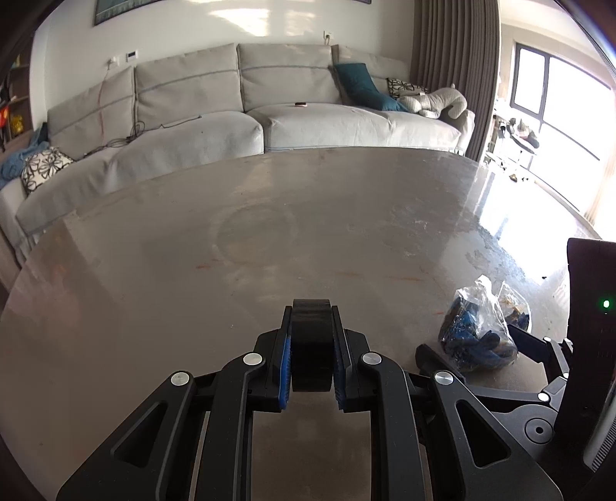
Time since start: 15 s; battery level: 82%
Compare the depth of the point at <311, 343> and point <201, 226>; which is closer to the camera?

the point at <311, 343>

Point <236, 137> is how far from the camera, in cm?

about 92.1 centimeters

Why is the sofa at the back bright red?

It isn't red; it's light grey.

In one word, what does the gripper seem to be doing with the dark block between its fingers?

Holding

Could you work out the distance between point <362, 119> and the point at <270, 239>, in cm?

about 115.4 centimeters

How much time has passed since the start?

15 seconds have passed since the start.

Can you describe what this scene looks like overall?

A black gripper is held out over a shiny grey-brown surface, with a clear plastic bag holding something blue to its right. A long light grey sofa with a few cushions runs along the back wall. A dark curtain and a bright window are on the right.

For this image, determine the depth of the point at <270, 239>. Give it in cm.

about 26.8 centimeters

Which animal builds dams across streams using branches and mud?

The beaver

